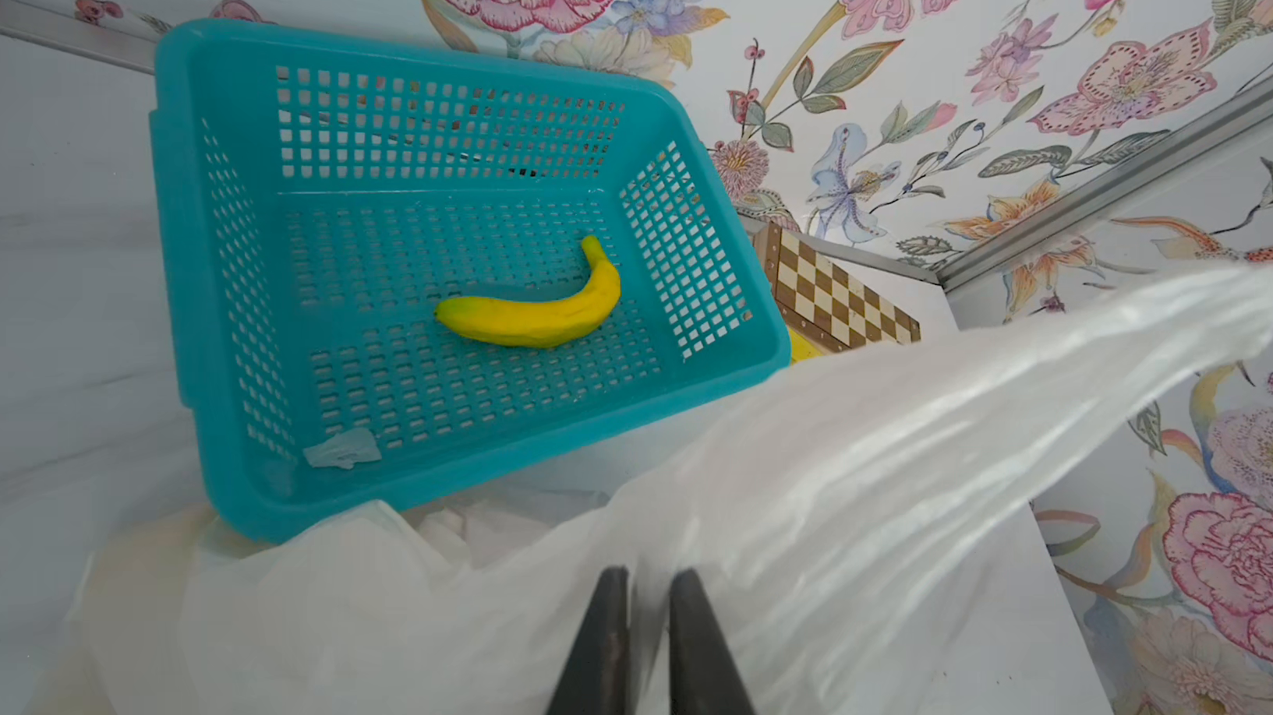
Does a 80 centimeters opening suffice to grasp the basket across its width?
yep
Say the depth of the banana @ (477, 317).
approximately 36.5 centimeters
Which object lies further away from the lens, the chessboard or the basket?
the chessboard
